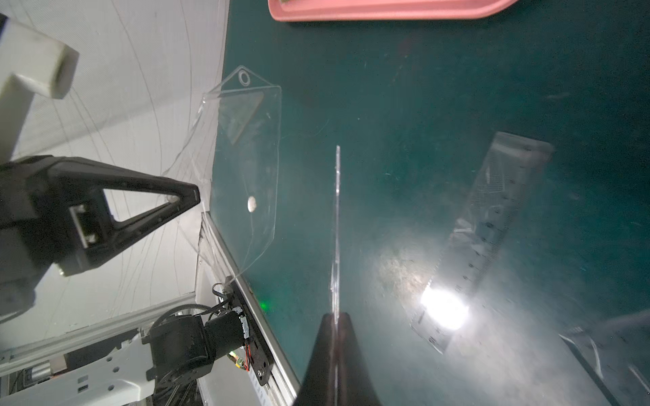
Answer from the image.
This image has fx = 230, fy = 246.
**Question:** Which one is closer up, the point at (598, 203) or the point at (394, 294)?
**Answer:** the point at (598, 203)

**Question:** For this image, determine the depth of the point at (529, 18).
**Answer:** 13.7 cm

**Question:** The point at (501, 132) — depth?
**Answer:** 14.9 cm

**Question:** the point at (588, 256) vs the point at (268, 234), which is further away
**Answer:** the point at (268, 234)

